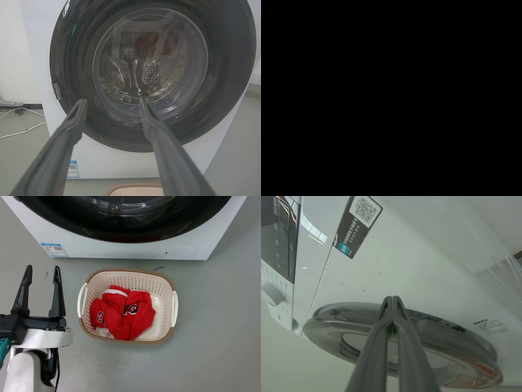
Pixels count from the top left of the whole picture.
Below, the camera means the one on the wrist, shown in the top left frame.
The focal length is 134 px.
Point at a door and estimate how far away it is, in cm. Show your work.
Pixel: (228, 68)
Edges: (51, 76), (250, 76)
Span in the image = 250 - 51 = 199 px
Physical span ≈ 48.0 cm
Depth = focal length × physical span / span in the image = 134 × 48.0 / 199 = 32.3 cm
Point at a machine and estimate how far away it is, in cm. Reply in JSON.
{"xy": [112, 102], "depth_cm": 41.5}
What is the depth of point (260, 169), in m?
0.600
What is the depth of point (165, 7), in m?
0.282
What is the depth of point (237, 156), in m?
0.671
